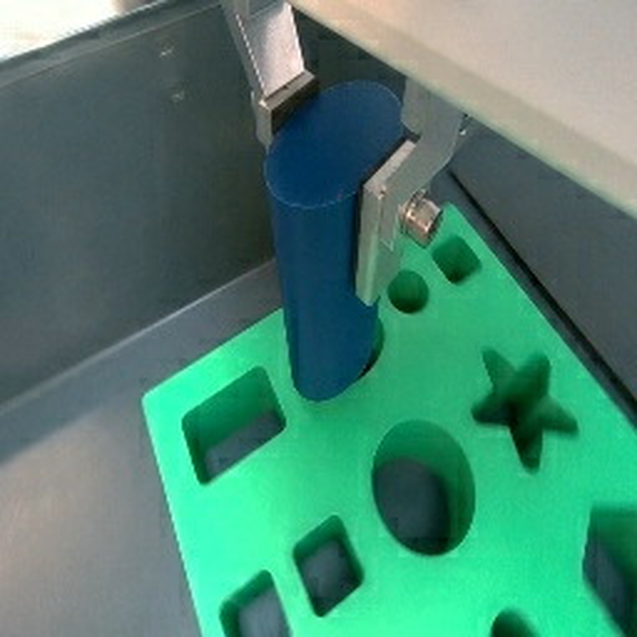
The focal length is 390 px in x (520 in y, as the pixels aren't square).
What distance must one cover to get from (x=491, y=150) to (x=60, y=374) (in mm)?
373

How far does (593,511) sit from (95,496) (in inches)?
11.48

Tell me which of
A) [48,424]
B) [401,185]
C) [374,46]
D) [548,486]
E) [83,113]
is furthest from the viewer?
[48,424]

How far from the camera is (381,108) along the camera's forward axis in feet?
0.422

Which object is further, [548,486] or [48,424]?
[48,424]

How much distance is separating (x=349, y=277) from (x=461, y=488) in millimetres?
136

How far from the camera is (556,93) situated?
62mm

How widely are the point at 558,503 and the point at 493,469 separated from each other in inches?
1.27

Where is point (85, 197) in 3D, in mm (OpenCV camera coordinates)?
(-141, -57, 241)

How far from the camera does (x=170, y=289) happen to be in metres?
0.299

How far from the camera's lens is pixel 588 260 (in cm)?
28.0

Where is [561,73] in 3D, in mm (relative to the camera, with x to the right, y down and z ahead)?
(40, -29, 61)

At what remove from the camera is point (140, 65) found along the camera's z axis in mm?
221

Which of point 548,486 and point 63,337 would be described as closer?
point 548,486

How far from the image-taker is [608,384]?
273mm

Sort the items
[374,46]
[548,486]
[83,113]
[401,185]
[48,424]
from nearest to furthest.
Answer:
[374,46], [401,185], [548,486], [83,113], [48,424]

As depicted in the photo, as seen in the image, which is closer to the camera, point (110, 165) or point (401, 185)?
point (401, 185)

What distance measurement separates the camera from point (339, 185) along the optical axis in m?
0.113

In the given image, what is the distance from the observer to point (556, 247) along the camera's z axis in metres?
0.295

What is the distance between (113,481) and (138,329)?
88mm

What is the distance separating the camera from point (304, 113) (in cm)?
12.9

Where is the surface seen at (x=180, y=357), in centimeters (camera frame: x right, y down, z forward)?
(-9.9, 2.2, 29.4)

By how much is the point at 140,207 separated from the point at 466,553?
248 millimetres
